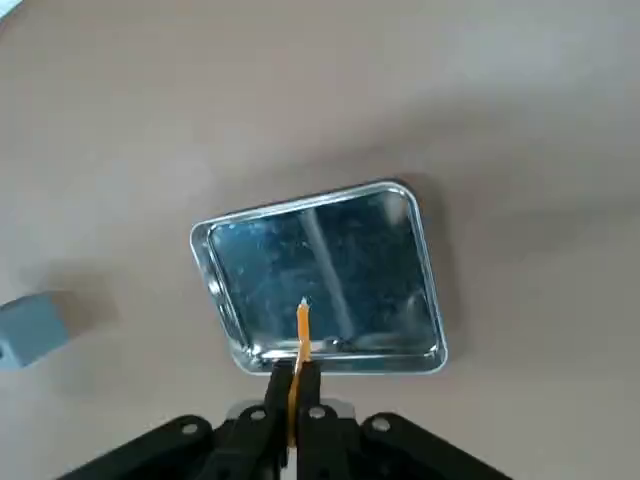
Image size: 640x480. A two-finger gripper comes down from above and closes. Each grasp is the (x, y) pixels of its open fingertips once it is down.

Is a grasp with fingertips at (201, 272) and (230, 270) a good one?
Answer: Yes

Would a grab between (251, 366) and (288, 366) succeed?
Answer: No

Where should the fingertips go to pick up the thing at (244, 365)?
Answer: [[269, 188], [283, 226]]

